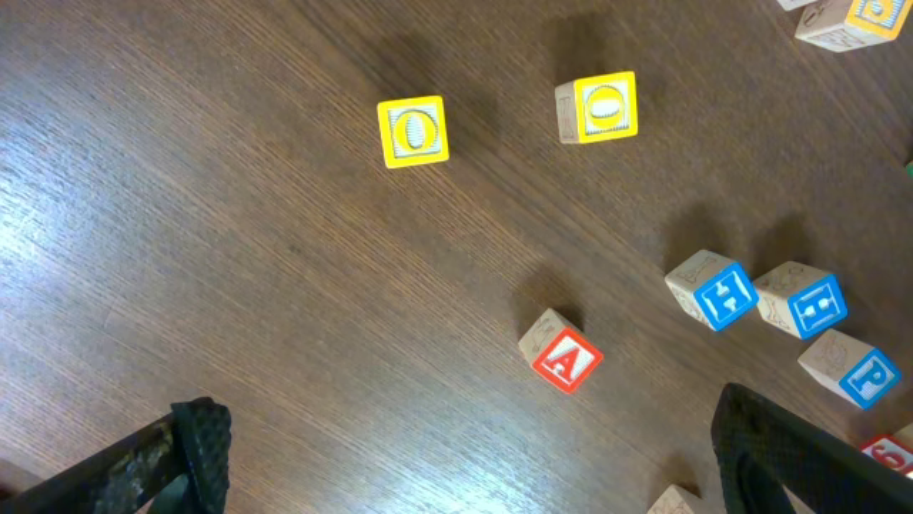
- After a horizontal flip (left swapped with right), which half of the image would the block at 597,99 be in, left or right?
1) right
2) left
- 2
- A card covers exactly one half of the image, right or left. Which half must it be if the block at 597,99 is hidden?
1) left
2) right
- 2
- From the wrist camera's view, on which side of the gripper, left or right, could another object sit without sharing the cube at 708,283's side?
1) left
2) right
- 1
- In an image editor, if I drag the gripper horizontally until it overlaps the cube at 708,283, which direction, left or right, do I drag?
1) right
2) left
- 1
